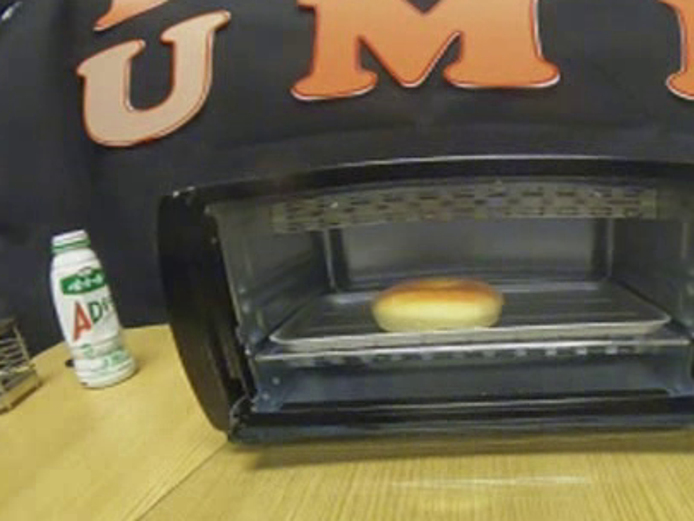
### Would you say the surface at (48, 367) or the metal tray seen at (580, 319) is farther from the camera? Reply in plain English.
The surface at (48, 367).

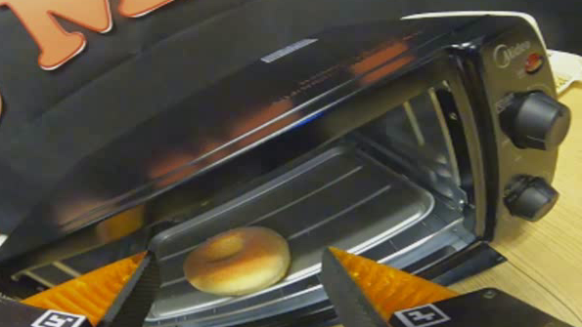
### Would you say the surface at (240, 165) or the surface at (430, 170) is farther from the camera? Reply in plain English.
The surface at (430, 170).

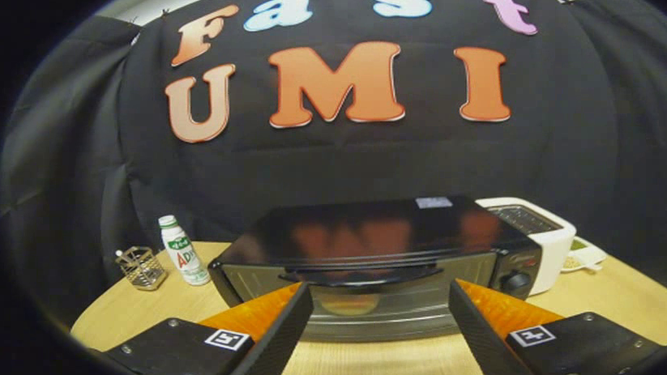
### Would you say the surface at (245, 310) or the black metal toaster oven seen at (374, 258) is farther from the camera? Reply in plain English.
The black metal toaster oven seen at (374, 258).

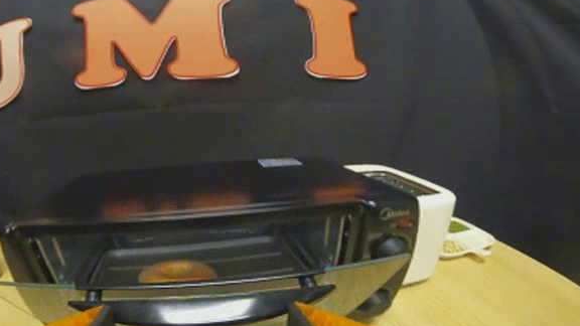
### Would you say the toaster oven seen at (208, 246) or the surface at (476, 140) is farther from the camera? Reply in plain English.
The surface at (476, 140).

